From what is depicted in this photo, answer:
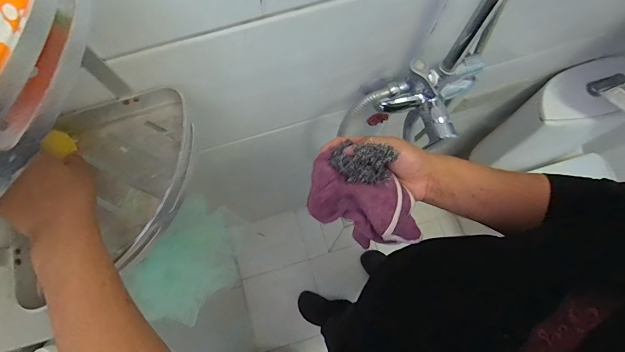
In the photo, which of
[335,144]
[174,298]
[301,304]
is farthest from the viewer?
[301,304]

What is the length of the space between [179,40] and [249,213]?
1.146 metres

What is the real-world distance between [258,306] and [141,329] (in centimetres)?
116.6

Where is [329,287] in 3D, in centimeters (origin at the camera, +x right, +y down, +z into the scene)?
(7.1, 47.6, 147.2)

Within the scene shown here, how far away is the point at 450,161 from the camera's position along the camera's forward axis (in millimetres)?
424

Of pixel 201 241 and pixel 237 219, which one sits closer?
pixel 201 241

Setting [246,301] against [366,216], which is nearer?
[366,216]

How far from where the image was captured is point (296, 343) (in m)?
1.357

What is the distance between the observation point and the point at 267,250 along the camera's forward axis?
4.865 feet

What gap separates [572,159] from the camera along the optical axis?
115.7 centimetres

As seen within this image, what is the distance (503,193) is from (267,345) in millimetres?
1216

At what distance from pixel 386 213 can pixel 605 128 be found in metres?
1.050

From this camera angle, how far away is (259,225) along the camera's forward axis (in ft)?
4.870

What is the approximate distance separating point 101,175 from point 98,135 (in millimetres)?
57

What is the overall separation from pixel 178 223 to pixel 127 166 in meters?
0.137

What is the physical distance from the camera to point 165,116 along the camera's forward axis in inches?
18.65

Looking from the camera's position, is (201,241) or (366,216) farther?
(201,241)

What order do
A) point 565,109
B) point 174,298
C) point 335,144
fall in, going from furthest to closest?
point 565,109
point 174,298
point 335,144

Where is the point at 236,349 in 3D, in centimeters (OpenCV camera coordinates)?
(-28.5, 64.9, 128.5)

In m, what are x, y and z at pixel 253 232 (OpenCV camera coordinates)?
(-0.255, 0.244, 1.476)

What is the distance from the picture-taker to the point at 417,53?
54.8 centimetres

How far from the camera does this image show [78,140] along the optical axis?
18.01 inches

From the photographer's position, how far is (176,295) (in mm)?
590
